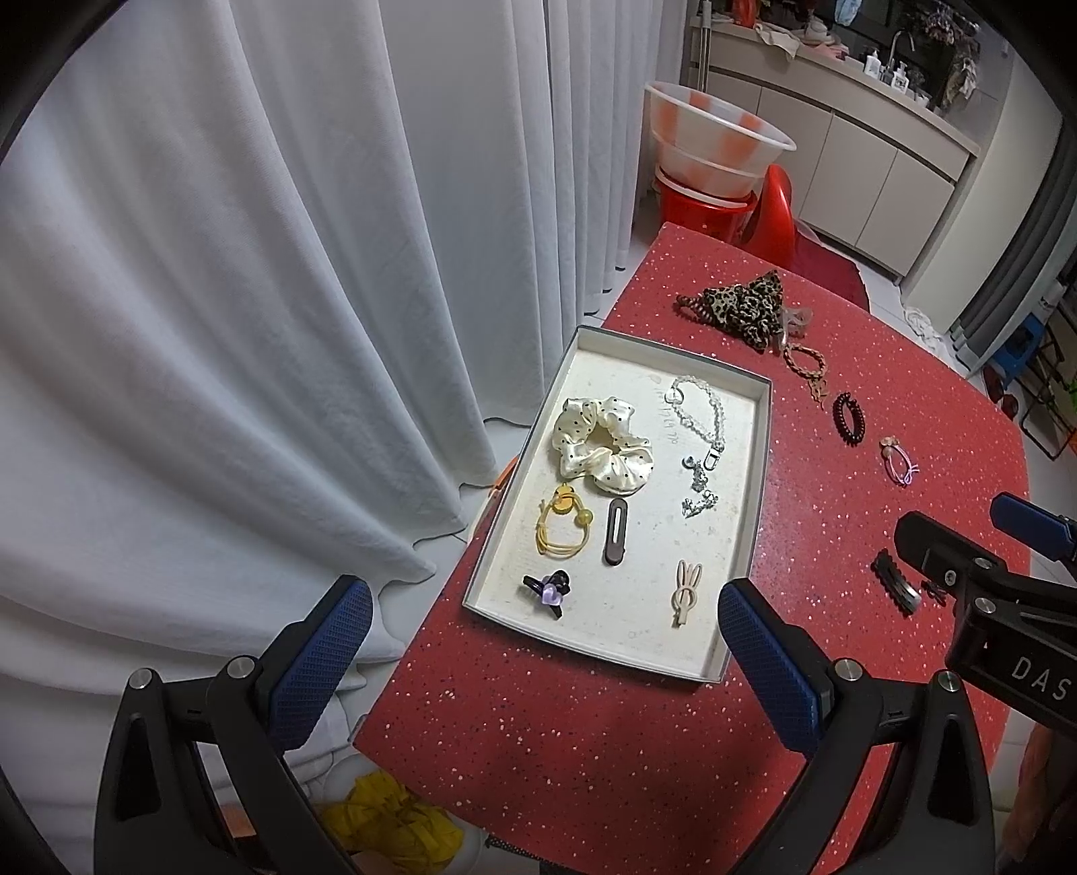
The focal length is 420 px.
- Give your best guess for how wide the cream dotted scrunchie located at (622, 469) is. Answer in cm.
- 8.8 cm
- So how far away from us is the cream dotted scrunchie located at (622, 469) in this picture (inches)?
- 13.7 in
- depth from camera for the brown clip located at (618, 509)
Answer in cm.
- 35.3 cm
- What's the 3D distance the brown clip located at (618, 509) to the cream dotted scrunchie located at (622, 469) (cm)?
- 3.5 cm
